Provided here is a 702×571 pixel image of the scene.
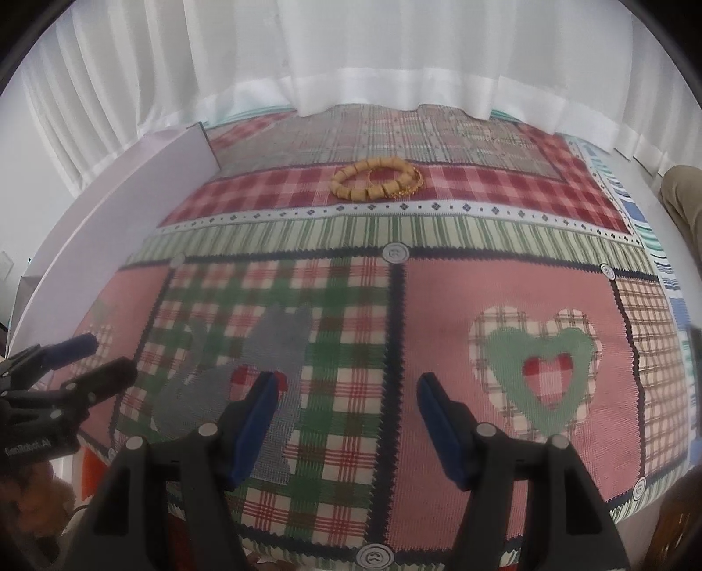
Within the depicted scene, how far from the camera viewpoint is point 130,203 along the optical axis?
268 mm

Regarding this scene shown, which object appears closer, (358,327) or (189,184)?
(358,327)

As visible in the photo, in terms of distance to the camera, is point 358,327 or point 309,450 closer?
point 309,450

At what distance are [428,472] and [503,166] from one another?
14.48 inches

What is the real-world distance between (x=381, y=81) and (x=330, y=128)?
15.5 cm

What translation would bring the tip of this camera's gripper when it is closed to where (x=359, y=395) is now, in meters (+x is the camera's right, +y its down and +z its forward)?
(0.008, 0.024, 0.043)

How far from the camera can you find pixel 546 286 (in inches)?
7.49

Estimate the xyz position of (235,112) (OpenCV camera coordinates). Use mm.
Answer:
(-292, -503, 535)

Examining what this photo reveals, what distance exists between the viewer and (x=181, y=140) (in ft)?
0.937

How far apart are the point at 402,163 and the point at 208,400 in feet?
0.997

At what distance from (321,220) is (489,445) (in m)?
0.249

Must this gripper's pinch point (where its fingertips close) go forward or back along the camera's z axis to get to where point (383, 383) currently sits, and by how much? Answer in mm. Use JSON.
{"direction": "forward", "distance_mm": 45}

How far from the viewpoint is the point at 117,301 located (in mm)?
257

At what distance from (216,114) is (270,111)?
6.60 inches

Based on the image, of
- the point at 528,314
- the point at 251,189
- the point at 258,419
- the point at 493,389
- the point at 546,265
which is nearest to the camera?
the point at 258,419

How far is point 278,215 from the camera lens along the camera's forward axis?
0.282 meters

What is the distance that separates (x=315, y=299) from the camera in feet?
0.707

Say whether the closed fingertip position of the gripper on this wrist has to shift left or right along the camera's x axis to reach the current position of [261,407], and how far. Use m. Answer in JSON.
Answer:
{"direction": "left", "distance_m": 0.033}

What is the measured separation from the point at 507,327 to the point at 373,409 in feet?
0.384

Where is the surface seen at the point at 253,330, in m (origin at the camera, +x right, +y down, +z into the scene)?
(-0.075, 0.022, 0.209)

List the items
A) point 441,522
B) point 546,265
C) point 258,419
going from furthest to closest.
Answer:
point 546,265
point 441,522
point 258,419

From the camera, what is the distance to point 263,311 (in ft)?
0.713

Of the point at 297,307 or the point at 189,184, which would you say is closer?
the point at 297,307

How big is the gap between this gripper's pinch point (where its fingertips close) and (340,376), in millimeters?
54

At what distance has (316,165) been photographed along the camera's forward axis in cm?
32.8

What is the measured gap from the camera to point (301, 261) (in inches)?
9.40

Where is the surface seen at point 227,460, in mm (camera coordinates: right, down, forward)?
(-36, 47, 65)
